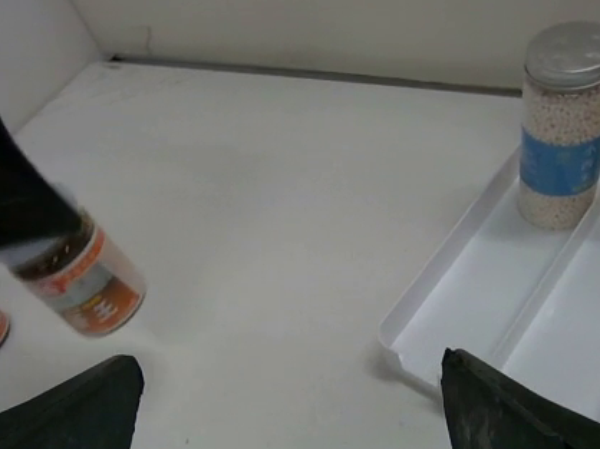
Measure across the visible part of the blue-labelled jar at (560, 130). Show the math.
Actual size ~ 15.5 cm
Edge pixels: (543, 228), (579, 21)
Apparent size = sqrt((579 - 543)**2 + (228 - 21)**2) = 210 px
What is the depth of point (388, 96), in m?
0.625
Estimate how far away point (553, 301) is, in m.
0.424
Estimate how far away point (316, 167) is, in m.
0.587
